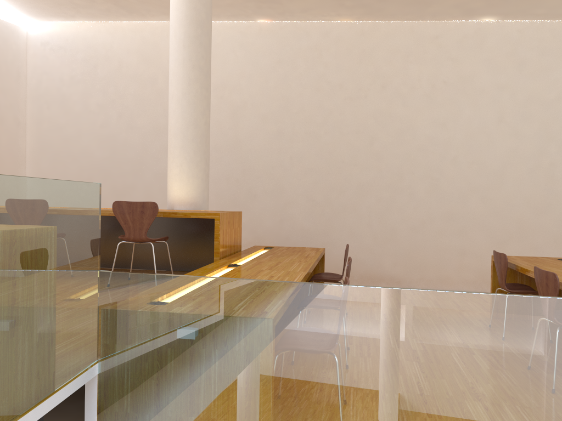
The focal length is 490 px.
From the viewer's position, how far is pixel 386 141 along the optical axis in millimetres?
6254

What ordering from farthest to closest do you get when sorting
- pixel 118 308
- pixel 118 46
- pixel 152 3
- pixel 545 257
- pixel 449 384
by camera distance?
pixel 118 46
pixel 152 3
pixel 545 257
pixel 118 308
pixel 449 384

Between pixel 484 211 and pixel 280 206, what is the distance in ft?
8.48

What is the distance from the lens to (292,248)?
507cm

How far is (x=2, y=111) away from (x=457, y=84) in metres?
6.00

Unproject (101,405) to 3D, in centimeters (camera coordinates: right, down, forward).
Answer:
(-77, 84, 209)

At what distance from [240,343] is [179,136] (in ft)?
10.8

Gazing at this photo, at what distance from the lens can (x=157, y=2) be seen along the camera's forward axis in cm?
607

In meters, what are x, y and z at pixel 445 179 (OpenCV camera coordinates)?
(2.08, -0.39, 6.14)

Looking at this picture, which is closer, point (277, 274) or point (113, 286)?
point (113, 286)

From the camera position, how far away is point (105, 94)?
22.5ft

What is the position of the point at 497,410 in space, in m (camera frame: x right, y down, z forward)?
(0.76, 0.71, 1.72)

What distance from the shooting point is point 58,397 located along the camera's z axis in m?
1.78

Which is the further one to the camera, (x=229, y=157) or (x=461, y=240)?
(x=229, y=157)

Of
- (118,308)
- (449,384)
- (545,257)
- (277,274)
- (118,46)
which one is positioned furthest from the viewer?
(118,46)

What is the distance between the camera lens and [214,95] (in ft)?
21.7

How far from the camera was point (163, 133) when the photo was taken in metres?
6.72

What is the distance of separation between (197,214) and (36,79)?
4539mm

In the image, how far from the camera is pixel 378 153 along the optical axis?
627 cm

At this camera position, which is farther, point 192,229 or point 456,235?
point 456,235

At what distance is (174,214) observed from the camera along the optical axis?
4.06m

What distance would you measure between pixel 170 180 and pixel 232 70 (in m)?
2.31

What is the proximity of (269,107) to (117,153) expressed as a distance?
7.35 feet
